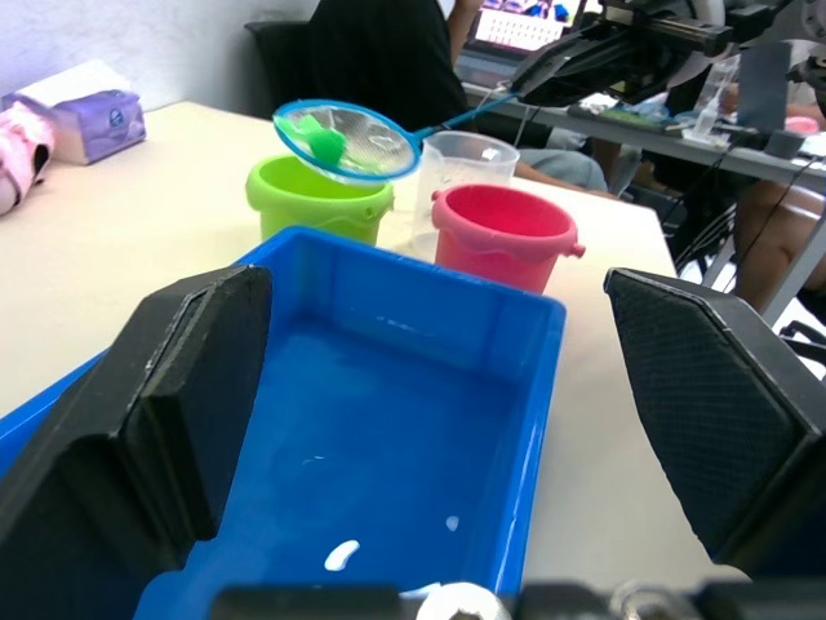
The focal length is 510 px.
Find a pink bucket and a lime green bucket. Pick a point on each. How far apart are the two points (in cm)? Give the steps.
Pink bucket: at (506, 235), depth ≈ 36.9 cm
Lime green bucket: at (293, 203), depth ≈ 37.4 cm
Gap in the image plane ≈ 15.9 cm
Depth gap = 37.4 − 36.9 = 0.5 cm
Distance = √(gap in the image plane² + depth gap²) = √(15.9² + 0.5²) = 15.9 cm
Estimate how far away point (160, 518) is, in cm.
6.3
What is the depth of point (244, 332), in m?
0.080
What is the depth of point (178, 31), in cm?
83.4
